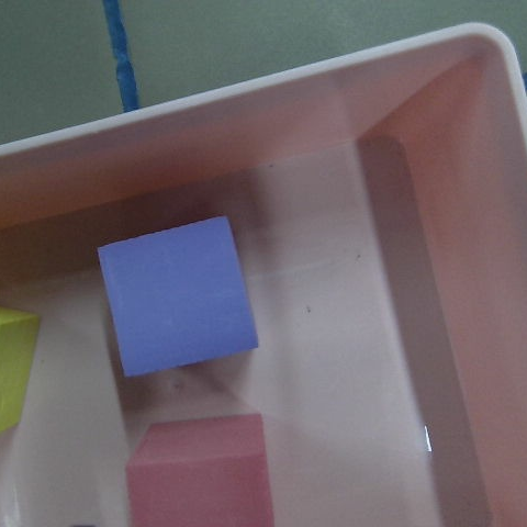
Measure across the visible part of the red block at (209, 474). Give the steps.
True span ~ 6.2 cm
Endpoints: (128, 482), (267, 469)
Span in pixels = sqrt((267 - 128)**2 + (482 - 469)**2) = 140 px
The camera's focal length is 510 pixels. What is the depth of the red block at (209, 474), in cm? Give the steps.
Distance = focal length * true span / span in pixels = 510 * 6.2 / 140 = 22.6 cm
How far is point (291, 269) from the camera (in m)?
0.281
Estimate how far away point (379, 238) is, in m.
0.277
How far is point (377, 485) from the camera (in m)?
0.274
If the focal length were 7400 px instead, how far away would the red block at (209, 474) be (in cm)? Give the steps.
Distance = focal length * true span / span in pixels = 7400 * 6.2 / 140 = 327.7 cm
